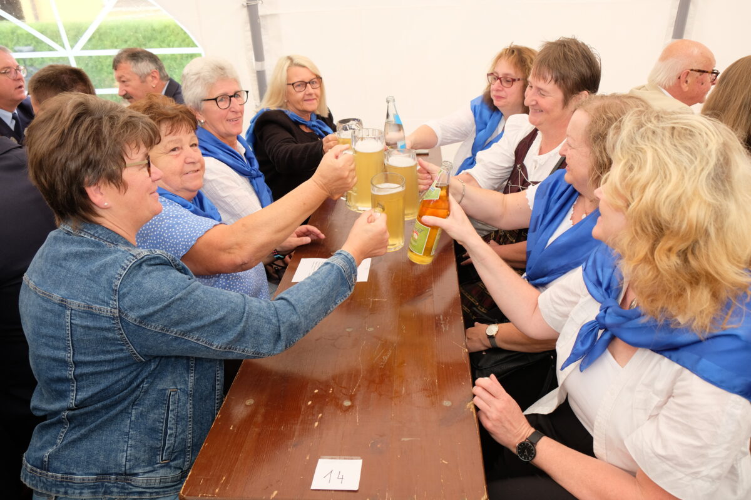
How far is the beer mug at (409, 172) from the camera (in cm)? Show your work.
Edge pixels: (401, 149), (406, 220)
Physical span ~ 18.3 cm
Span in the image = sqrt((406 - 401)**2 + (220 - 149)**2) = 71 px
Focal length ~ 560 px
Distance from the camera = focal length * physical span / span in the image = 560 * 18.3 / 71 = 144.3 cm
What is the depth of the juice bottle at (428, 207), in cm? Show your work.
Edge pixels: (445, 162), (417, 264)
Physical span ~ 26.5 cm
Span in the image = sqrt((445 - 417)**2 + (264 - 162)**2) = 106 px
Distance from the camera = focal length * physical span / span in the image = 560 * 26.5 / 106 = 140.0 cm
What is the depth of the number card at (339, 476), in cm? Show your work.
Edge pixels: (313, 473), (360, 474)
Physical span ~ 7.7 cm
Span in the image = sqrt((360 - 313)**2 + (474 - 473)**2) = 47 px
Distance from the camera = focal length * physical span / span in the image = 560 * 7.7 / 47 = 91.7 cm
